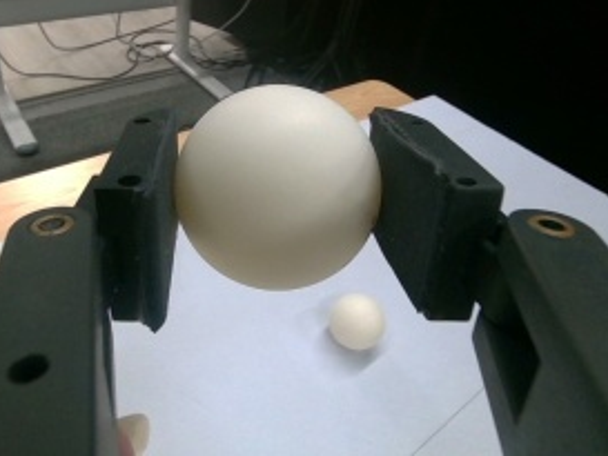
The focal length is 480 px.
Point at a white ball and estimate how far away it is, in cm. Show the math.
Pixel: (359, 323)
Endpoints: (357, 294), (357, 350)
Size in the image = 350 - 294 = 56 px
True size ~ 3.8 cm
Distance from the camera = focal length * true size / size in the image = 480 * 3.8 / 56 = 32.6 cm
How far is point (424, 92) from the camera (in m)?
1.54
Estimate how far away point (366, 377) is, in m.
0.34
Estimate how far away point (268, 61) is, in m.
2.12
